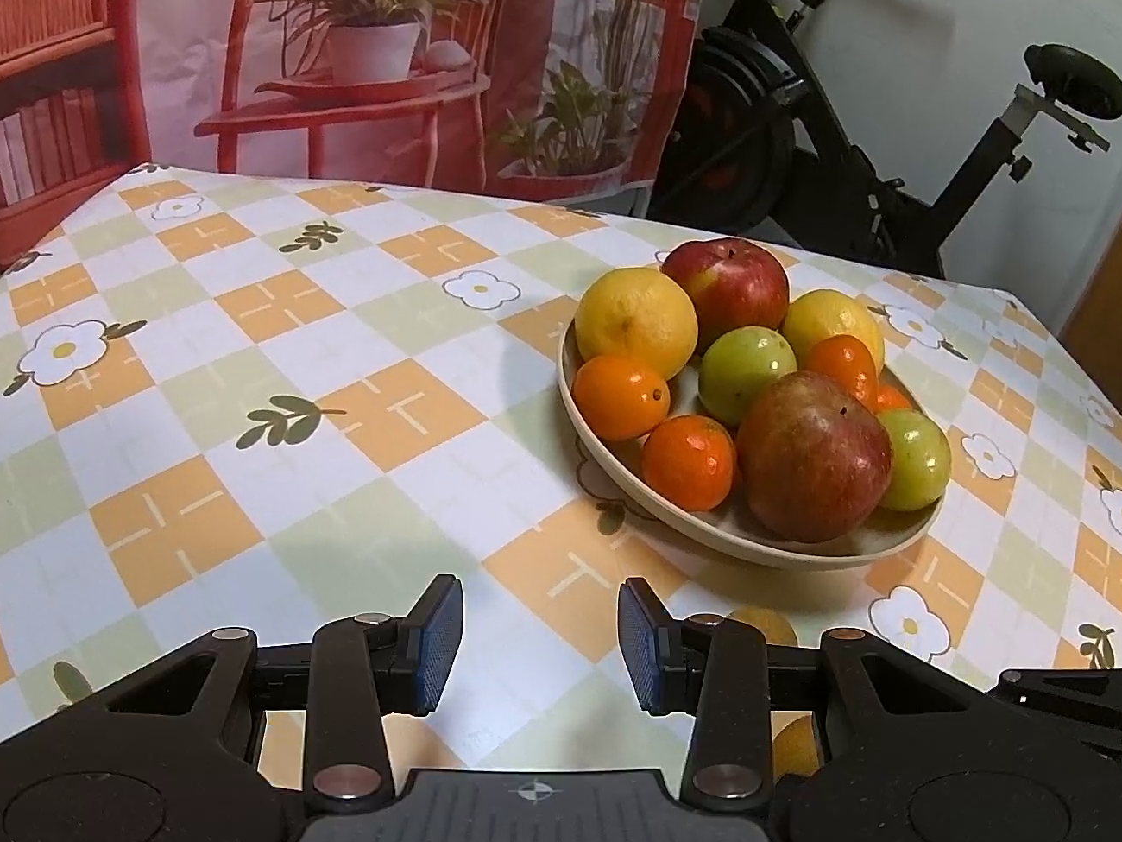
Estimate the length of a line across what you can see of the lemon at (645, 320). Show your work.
True size ≈ 5.4 cm
Endpoints: (578, 306), (697, 332)
Size in pixels = √((697 - 578)² + (332 - 306)²) = 122 px
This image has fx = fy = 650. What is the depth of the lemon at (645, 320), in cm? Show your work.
Distance = focal length · true size / size in pixels = 650 · 5.4 / 122 = 28.8 cm
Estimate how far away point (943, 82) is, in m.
1.049
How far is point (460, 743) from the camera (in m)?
0.179
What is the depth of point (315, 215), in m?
0.404
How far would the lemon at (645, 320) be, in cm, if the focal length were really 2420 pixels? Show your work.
Distance = focal length · true size / size in pixels = 2420 · 5.4 / 122 = 107.1 cm
